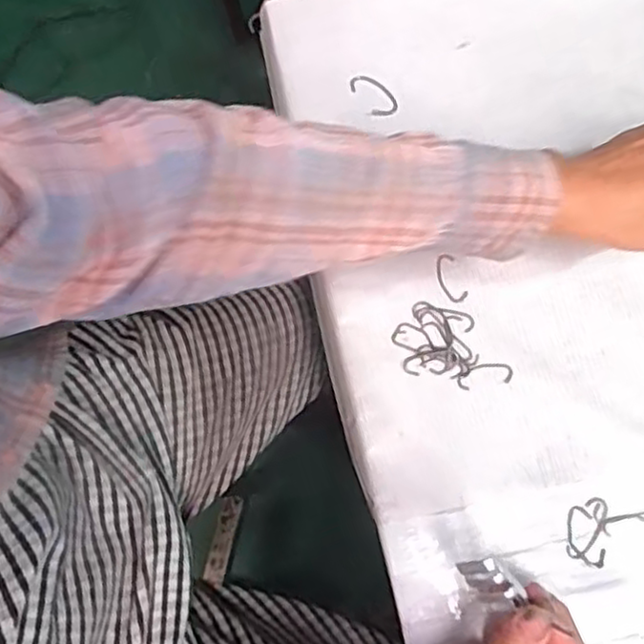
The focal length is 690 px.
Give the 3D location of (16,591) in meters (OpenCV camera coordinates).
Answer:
(-0.152, 0.134, 0.364)

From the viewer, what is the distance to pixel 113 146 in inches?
10.65

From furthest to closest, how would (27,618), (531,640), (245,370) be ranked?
(245,370)
(27,618)
(531,640)

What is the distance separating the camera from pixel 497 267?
1.394ft

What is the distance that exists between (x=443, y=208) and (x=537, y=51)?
216mm

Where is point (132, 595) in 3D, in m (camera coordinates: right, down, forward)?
(-0.115, 0.167, 0.441)

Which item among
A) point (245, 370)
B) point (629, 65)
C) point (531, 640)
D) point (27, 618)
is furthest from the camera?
point (245, 370)

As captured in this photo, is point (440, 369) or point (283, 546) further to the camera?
point (283, 546)

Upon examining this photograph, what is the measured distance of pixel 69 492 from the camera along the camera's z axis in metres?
0.439

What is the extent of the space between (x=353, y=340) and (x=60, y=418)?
195 millimetres

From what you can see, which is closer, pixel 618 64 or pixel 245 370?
pixel 618 64

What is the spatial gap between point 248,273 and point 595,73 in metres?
0.298

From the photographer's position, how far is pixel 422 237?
1.065ft

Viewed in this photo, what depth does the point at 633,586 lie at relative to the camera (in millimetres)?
379

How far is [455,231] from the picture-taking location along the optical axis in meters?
0.330

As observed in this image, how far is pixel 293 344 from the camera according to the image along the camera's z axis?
0.582 metres

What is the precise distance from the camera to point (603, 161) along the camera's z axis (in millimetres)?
344

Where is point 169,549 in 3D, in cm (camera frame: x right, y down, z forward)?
(-9.6, 14.4, 45.6)

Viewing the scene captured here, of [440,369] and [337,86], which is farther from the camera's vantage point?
[337,86]

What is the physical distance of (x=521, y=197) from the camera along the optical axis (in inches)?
12.69

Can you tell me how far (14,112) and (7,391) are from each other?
0.796ft

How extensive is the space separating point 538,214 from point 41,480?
12.46 inches

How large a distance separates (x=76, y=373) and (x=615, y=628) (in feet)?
1.228
